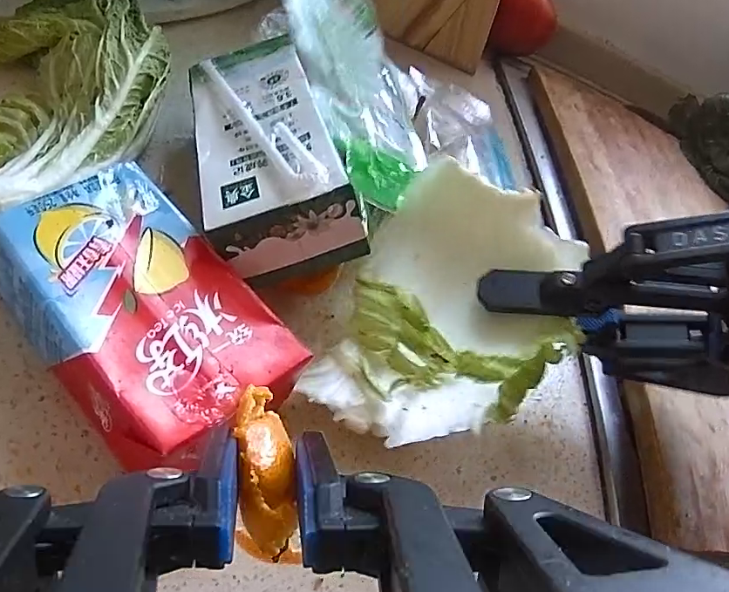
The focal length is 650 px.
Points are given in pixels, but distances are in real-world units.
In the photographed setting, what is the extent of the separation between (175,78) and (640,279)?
0.865 feet

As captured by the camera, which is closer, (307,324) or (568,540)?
(568,540)

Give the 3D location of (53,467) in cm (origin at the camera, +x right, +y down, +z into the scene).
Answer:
(-10.1, 5.8, 19.3)

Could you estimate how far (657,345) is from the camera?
0.267 metres

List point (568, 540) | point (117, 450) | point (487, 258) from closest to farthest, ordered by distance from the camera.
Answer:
point (568, 540) → point (117, 450) → point (487, 258)

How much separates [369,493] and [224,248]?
0.463 ft

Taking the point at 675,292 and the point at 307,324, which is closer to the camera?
the point at 675,292

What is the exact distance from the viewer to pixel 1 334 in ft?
0.695

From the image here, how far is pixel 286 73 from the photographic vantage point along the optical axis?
276 mm

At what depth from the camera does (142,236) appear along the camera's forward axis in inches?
8.54

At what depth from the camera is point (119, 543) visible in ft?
0.244

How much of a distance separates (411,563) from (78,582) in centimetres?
4.0

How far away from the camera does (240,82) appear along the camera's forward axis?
0.280 metres

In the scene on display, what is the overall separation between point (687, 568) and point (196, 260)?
7.36 inches

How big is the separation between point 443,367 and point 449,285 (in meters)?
0.037

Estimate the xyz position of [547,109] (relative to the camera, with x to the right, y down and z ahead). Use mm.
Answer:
(141, -139, 468)

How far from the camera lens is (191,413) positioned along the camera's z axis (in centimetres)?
18.4

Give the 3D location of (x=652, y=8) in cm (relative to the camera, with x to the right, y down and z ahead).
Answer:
(29.3, -27.6, 55.2)

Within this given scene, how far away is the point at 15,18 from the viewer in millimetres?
302

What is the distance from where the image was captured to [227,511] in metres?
0.102

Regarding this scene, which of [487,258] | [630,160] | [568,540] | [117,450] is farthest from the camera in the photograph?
[630,160]

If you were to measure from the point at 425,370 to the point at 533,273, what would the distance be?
0.061 meters

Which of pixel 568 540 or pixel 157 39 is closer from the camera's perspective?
pixel 568 540
